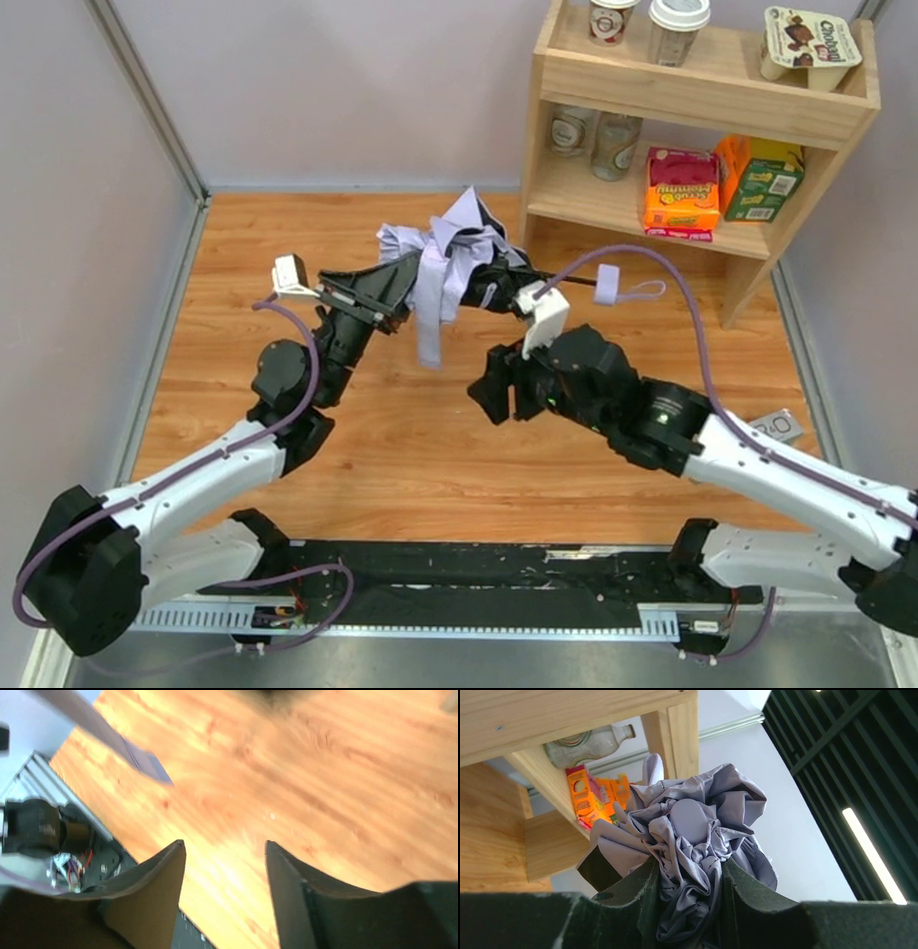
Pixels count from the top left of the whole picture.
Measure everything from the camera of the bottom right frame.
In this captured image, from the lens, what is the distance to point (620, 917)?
0.044 metres

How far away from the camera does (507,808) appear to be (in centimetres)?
63.1

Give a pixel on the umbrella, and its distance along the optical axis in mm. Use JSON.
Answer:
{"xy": [698, 817], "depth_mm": 105}

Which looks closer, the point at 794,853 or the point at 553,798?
the point at 553,798

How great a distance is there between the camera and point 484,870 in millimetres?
474

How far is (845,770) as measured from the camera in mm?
2099

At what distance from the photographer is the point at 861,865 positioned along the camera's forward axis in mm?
2242

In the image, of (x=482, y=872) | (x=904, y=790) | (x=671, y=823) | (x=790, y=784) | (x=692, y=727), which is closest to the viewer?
(x=671, y=823)

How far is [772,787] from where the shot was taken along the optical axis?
2.987 ft

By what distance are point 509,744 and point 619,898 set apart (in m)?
0.335

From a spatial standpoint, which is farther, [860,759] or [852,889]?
[852,889]

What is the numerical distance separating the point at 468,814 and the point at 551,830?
198 millimetres

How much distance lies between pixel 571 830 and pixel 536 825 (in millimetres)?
115

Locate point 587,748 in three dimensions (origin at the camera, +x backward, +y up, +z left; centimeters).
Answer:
(-44.1, 13.9, 20.2)

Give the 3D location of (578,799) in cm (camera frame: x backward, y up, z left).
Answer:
(-47.9, 4.7, 23.7)

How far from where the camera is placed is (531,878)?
0.607 m

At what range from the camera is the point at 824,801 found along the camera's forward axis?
244.6cm

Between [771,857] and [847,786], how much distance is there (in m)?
1.833
